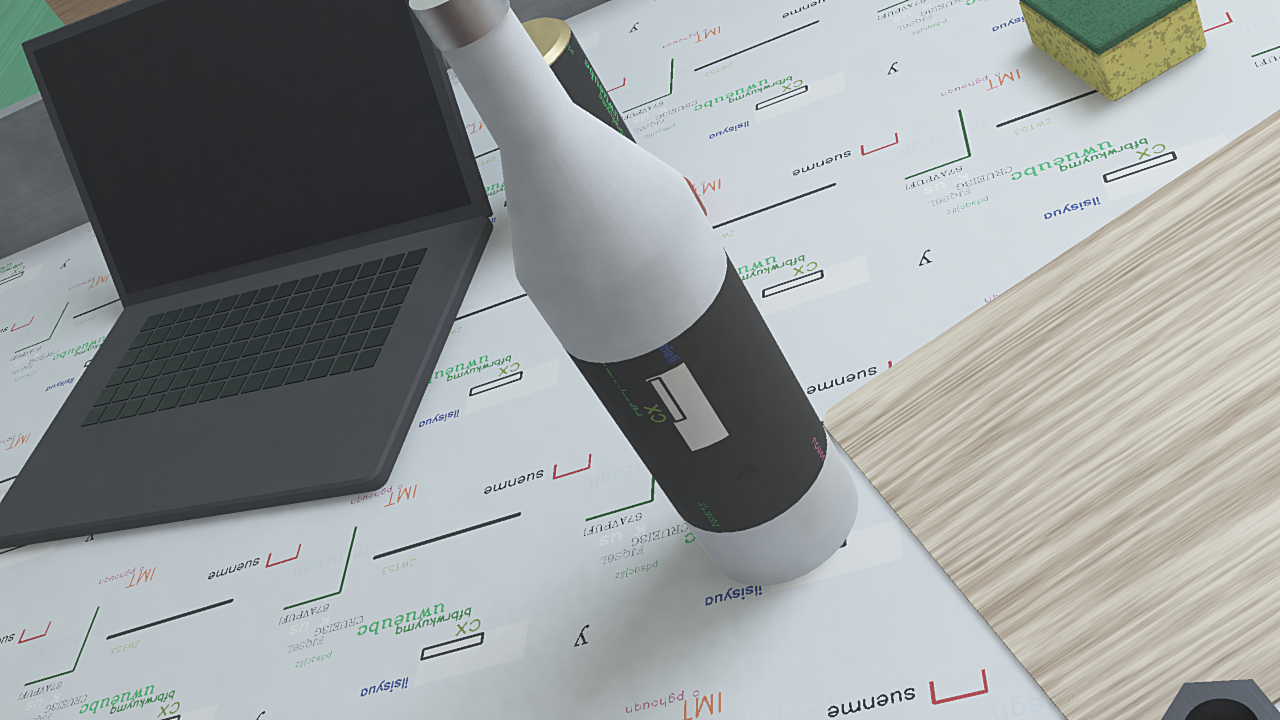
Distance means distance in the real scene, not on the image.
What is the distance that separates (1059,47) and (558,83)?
0.39 metres

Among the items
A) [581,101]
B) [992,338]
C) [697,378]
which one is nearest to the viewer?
[697,378]

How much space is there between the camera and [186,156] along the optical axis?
1047 mm

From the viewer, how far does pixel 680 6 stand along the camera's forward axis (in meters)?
1.07

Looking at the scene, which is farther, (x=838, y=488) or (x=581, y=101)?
(x=581, y=101)

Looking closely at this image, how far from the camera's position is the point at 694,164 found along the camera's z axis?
0.91 metres

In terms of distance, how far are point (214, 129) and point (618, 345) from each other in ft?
1.94

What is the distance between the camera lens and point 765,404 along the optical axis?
1.913 feet

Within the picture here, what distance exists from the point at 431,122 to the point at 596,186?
1.531 ft

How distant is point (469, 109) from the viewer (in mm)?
1115

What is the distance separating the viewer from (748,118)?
3.023 feet

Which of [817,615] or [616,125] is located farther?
[616,125]

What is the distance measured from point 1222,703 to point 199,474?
63.2 cm

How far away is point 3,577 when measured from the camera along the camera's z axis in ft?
3.10

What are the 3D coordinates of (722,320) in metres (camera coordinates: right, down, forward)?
(0.032, -0.015, 0.556)

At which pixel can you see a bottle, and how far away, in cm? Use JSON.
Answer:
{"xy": [651, 311], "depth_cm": 53.6}

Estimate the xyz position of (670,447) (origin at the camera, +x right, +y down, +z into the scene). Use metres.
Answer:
(0.012, 0.036, 0.583)

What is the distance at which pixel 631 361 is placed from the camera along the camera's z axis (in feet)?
1.80
